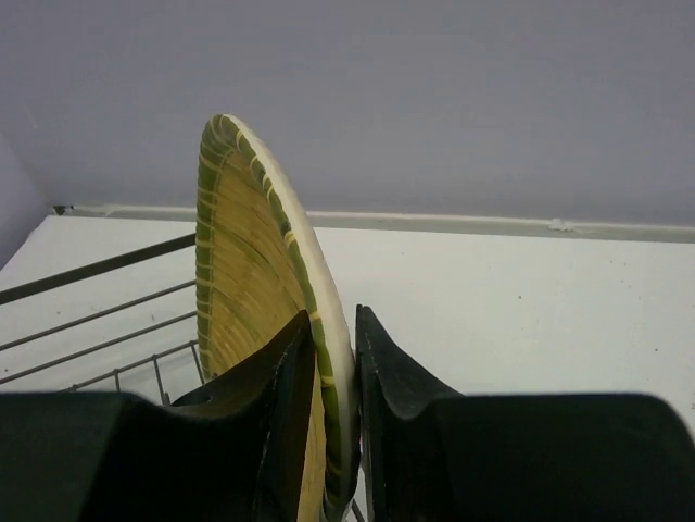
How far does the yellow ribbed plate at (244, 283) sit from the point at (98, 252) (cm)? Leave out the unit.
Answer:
31.5
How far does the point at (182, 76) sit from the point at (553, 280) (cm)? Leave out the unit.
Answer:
40.5
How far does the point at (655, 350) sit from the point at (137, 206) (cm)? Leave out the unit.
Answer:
55.8
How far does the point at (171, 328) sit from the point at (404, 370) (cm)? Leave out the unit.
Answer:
33.3
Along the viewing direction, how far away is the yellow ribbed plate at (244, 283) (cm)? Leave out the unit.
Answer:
21.9
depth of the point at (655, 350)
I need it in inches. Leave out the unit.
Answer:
14.1
